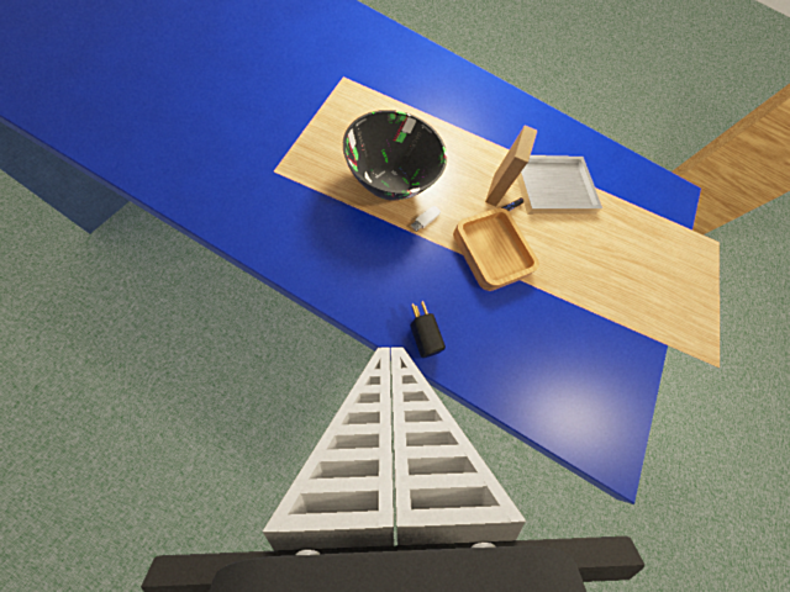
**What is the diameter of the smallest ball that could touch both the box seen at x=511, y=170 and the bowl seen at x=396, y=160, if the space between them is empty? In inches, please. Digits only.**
3.1

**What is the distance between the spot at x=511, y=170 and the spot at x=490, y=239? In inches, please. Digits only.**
3.7

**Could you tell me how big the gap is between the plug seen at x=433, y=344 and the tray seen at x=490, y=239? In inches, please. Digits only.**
3.6

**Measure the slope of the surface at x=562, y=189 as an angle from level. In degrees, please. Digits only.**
0

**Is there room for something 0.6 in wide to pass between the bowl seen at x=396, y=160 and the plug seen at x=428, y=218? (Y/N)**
Y

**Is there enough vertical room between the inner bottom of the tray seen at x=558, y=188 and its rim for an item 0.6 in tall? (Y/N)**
N

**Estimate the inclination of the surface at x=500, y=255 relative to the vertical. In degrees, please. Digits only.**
90

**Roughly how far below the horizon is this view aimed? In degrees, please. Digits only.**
68

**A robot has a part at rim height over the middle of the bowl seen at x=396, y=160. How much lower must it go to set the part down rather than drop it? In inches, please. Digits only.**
2.4

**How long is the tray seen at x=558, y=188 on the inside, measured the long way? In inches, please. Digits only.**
4.3

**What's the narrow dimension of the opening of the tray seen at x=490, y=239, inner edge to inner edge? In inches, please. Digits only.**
2.9

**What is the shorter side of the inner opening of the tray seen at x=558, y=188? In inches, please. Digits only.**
3.5

